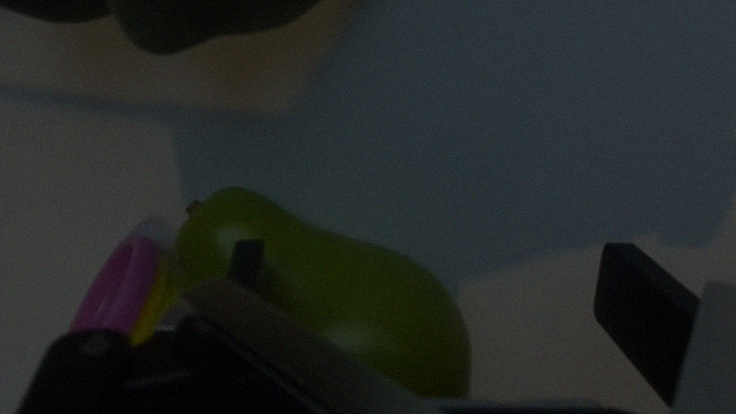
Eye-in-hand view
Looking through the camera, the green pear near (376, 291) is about 17.6 cm away.
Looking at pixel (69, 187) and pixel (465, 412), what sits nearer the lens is pixel (465, 412).
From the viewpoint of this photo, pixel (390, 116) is 17.5 cm away.
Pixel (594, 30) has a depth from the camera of 15.7 cm.
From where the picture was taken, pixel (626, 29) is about 15.6 cm away.
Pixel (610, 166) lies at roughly 18.0 cm from the camera.
